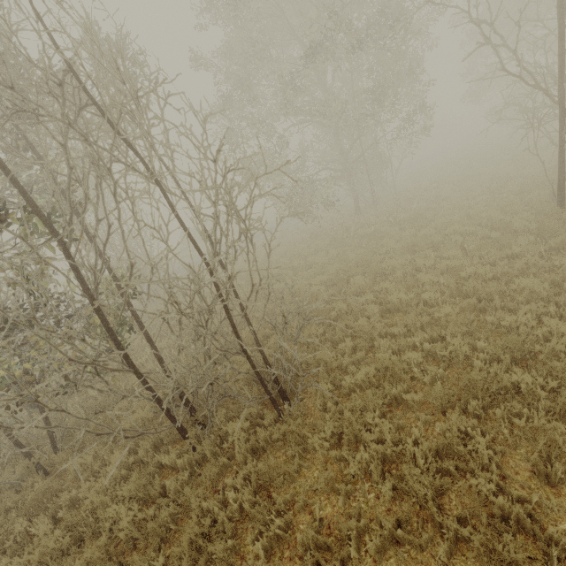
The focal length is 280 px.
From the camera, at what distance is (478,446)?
3652mm

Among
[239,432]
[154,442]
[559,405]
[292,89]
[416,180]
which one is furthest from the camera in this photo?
[416,180]

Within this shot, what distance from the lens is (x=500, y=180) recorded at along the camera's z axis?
12914mm

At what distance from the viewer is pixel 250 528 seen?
13.8 feet

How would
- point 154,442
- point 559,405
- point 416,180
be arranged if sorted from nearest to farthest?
point 559,405, point 154,442, point 416,180

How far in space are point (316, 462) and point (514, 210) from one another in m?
10.8

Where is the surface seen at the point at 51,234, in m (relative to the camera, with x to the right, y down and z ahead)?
(-3.58, -0.75, 4.39)

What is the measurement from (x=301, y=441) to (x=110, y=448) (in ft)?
15.5

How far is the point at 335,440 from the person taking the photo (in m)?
4.77

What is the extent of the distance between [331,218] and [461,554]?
18.5 meters

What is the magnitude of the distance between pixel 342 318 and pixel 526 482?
4951 millimetres

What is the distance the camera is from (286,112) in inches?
540

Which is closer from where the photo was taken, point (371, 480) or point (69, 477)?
point (371, 480)

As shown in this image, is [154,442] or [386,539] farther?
[154,442]

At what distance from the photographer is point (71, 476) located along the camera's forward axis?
6.29 meters

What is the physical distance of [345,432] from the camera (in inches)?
186

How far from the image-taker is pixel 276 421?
578 centimetres

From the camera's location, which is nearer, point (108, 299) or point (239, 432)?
point (108, 299)

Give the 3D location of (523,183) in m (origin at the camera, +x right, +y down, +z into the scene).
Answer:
(10.63, -4.40, 12.52)

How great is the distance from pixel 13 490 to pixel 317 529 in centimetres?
719

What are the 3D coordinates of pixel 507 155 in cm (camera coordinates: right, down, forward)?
(1375, -784, 1736)

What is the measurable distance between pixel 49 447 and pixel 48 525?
8.42 feet

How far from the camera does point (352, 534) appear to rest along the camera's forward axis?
11.4 feet
